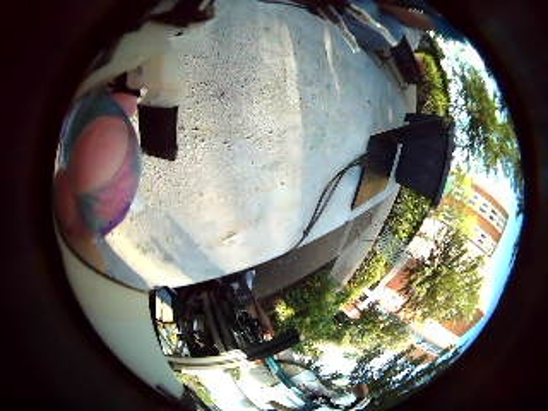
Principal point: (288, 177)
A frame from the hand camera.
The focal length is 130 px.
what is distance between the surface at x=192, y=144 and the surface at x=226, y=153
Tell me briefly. approx 0.045 m
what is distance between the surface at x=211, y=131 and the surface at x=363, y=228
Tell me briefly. approx 2.869 m
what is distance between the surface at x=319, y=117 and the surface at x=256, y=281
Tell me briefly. approx 1.486 m
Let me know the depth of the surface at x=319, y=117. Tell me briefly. Estimated at 0.210 m.
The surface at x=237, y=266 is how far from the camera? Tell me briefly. 0.252 m or so.
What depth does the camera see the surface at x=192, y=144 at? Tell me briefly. Roughly 0.129 m from the viewpoint.
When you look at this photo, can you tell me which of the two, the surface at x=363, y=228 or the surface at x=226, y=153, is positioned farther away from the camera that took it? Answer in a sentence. That would be the surface at x=363, y=228.
